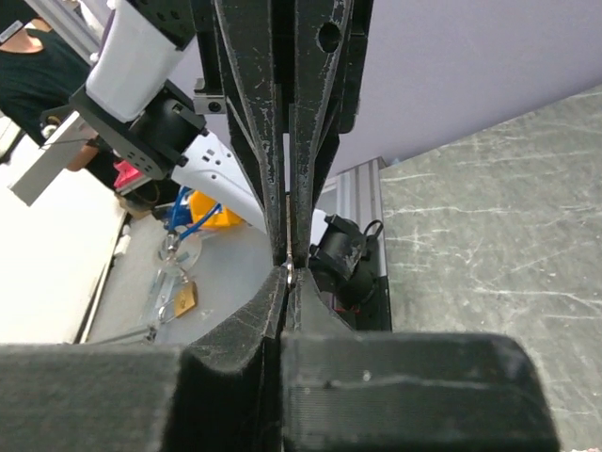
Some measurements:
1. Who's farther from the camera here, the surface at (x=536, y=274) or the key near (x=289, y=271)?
the surface at (x=536, y=274)
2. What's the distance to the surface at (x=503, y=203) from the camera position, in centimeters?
58.9 cm
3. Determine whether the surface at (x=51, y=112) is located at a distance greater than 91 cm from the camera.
yes
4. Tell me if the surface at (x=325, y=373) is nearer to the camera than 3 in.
yes
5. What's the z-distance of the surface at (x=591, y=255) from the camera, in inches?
18.9 in
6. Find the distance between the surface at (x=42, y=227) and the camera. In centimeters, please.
266.4 cm
